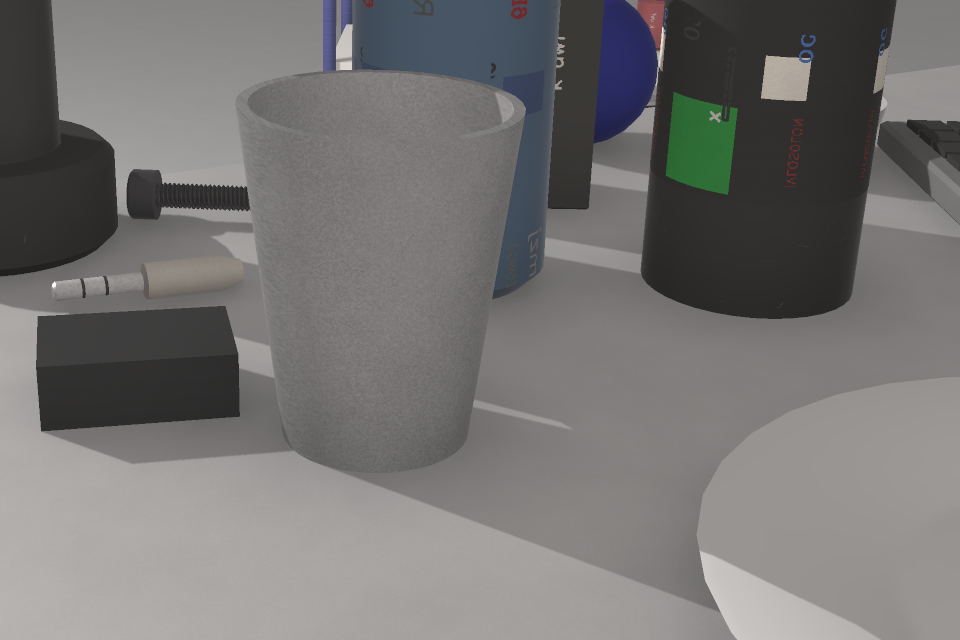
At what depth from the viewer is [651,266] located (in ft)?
1.720

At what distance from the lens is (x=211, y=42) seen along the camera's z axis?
4.264m

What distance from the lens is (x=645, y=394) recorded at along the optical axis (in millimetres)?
444

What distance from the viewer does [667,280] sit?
51.6cm

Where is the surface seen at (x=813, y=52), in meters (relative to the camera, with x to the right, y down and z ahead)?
(0.105, -0.084, 0.469)

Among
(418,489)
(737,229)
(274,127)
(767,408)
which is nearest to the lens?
(274,127)

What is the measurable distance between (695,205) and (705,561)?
7.62 inches

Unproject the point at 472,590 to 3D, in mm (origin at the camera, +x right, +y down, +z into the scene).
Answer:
(-2, 62, 342)

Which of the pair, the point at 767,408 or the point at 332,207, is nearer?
the point at 332,207

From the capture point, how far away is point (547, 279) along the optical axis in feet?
1.735

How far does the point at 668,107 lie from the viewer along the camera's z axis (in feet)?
1.642

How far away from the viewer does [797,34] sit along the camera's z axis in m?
0.466

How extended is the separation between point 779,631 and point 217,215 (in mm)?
333

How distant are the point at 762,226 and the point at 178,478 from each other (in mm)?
214

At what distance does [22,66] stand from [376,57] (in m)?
0.125

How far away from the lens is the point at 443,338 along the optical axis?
14.88 inches

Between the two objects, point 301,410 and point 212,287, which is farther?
point 212,287

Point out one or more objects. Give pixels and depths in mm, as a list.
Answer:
- block [136, 368]: 405 mm
